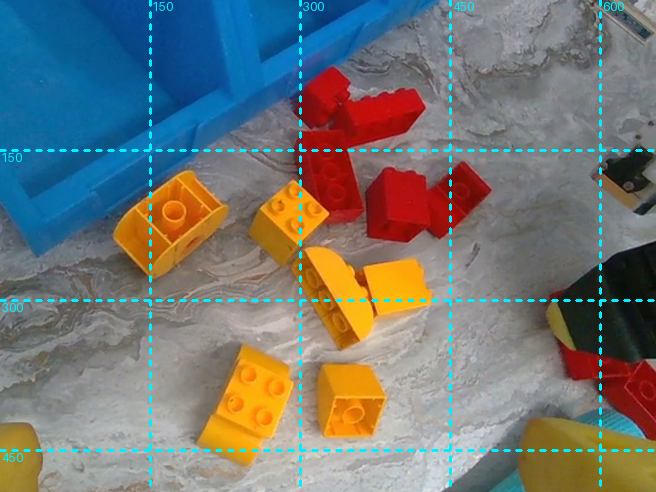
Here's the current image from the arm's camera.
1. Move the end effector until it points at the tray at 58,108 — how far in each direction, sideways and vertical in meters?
0.145 m to the left, then 0.031 m up
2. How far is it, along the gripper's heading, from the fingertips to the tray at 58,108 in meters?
0.261 m
